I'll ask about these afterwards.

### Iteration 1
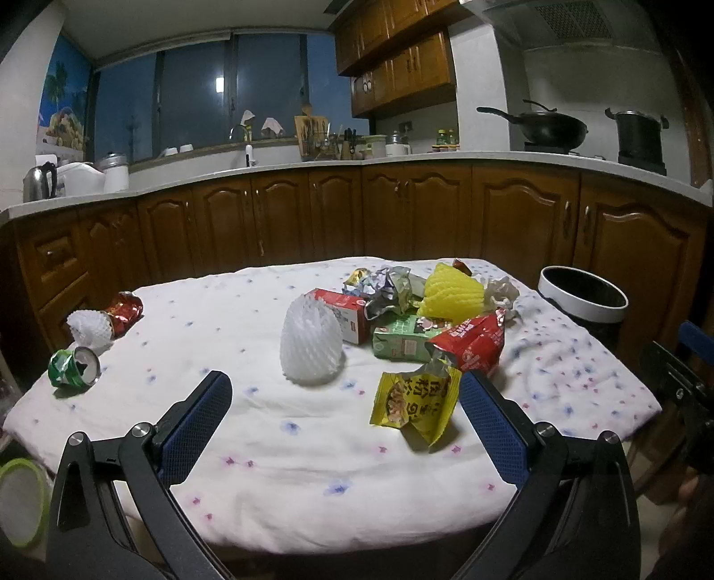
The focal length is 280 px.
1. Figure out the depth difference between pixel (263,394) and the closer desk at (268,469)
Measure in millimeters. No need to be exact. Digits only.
74
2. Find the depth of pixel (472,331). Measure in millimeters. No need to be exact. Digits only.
231

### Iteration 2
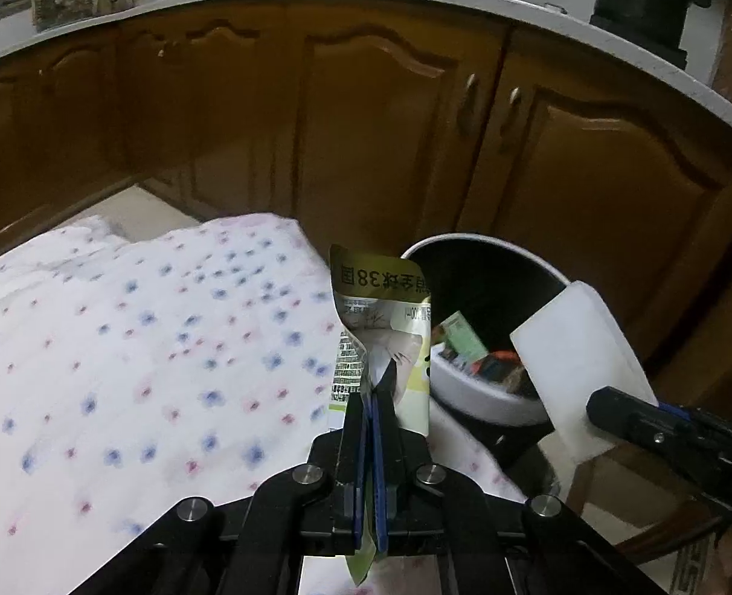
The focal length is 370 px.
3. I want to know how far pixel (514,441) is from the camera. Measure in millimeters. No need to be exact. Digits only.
254
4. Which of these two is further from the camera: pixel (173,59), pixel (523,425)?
pixel (173,59)
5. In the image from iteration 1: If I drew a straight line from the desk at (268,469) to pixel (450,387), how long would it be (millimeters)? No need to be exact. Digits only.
148
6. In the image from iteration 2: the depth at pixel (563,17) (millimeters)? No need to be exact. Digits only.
347
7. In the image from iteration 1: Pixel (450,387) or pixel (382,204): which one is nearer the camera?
pixel (450,387)
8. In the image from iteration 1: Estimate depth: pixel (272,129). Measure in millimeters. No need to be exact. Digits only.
1832
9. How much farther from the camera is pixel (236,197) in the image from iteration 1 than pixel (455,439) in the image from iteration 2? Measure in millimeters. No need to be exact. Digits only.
1206
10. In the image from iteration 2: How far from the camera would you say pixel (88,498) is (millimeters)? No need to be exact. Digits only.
159
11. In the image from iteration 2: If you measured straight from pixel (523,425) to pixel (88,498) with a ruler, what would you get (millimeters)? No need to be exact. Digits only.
303
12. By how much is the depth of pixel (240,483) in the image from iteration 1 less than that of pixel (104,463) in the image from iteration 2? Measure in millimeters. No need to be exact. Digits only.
24
